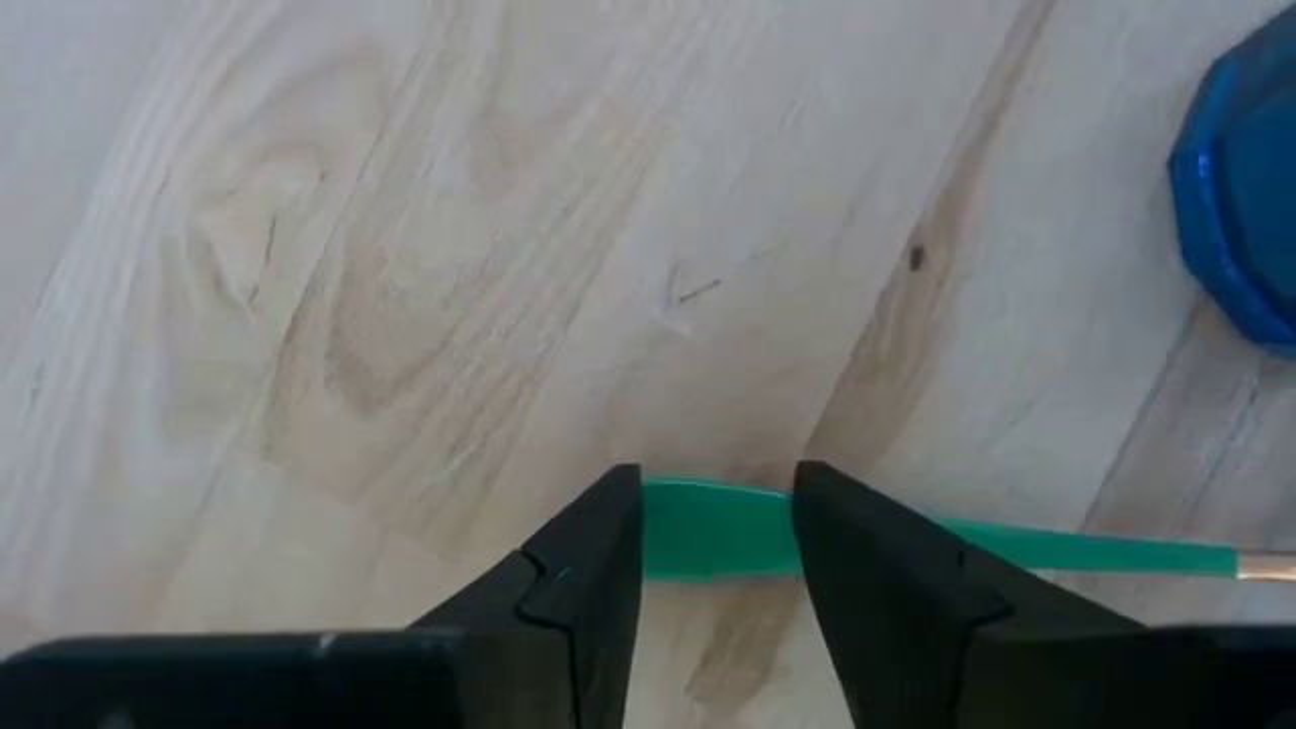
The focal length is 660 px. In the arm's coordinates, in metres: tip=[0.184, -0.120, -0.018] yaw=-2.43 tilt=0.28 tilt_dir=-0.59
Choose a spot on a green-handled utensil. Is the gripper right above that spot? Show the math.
Green-handled utensil: at (709, 531)
Where the gripper would land: (714, 485)
Error right in the picture ≈ 0.000 m
Error up in the picture ≈ -0.005 m
Picture right, in the arm's axes = (cos(yaw), sin(yaw)) = (cos(-2.43), sin(-2.43)) = (-0.757, -0.653)
Picture up, in the arm's axes = (-sin(yaw), cos(yaw)) = (0.653, -0.757)
Move = error right × picture right + error up × picture up = 0.000 × (-0.757, -0.653) + (-0.005) × (0.653, -0.757) = (-0.003, 0.004) m
New position = tip + move = (0.184, -0.120) + (-0.003, 0.004) = (0.181, -0.116) m
Distance to move = √((-0.003)² + 0.004²) = 0.005 m
Lined up (within 0.02 m)? 0.005 < 0.02, so yes
